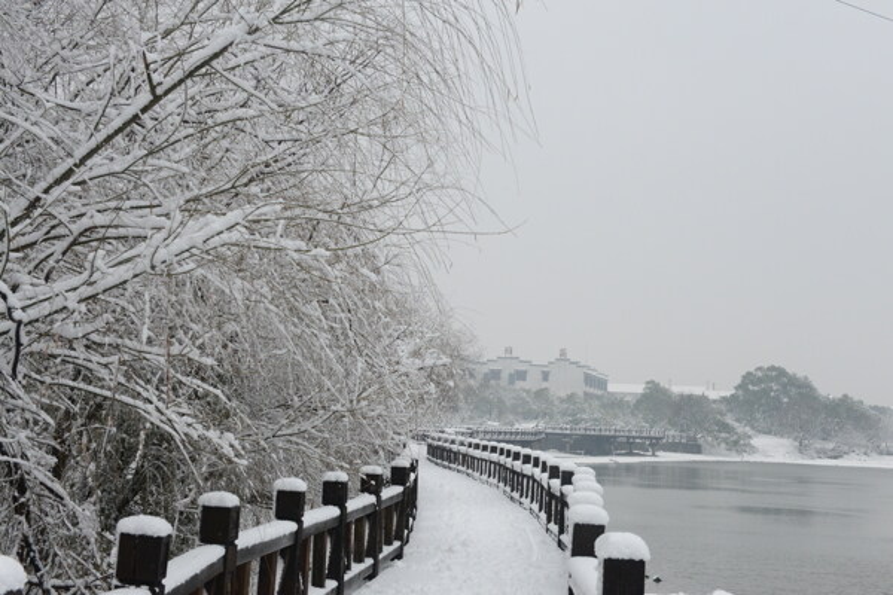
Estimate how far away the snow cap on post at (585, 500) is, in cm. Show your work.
Endpoints: (567, 500), (603, 499)
Actual size ≈ 25.1 cm
Size in pixels = √((603 − 567)² + (500 − 499)²) = 36 px
Focal length ≈ 1010 px
Depth = focal length × actual size / size in pixels = 1010 × 25.1 / 36 = 704.2 cm
